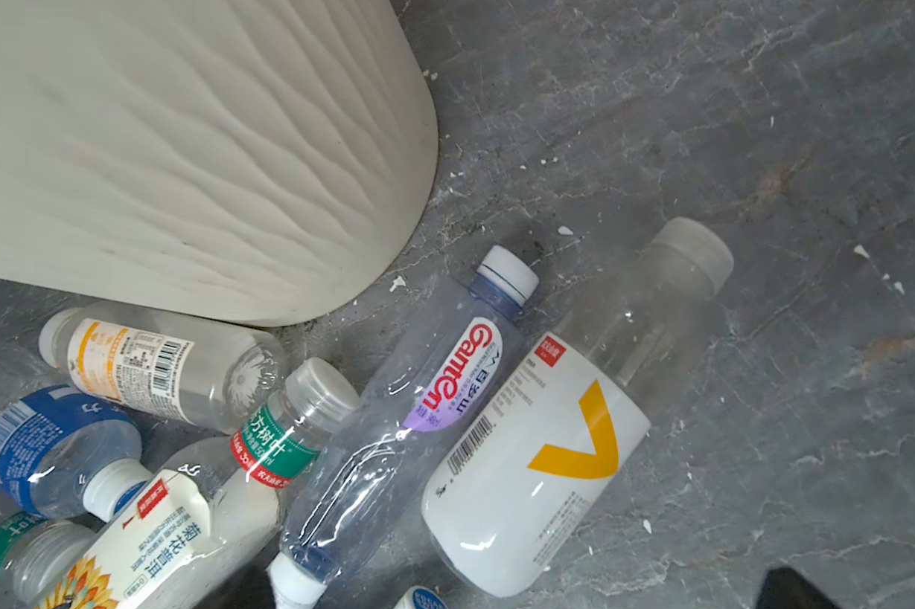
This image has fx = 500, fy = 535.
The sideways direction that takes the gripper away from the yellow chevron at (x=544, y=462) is left.
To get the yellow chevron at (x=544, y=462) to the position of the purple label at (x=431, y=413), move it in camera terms 5.4 cm to the left, 1.3 cm up and 3.4 cm forward.
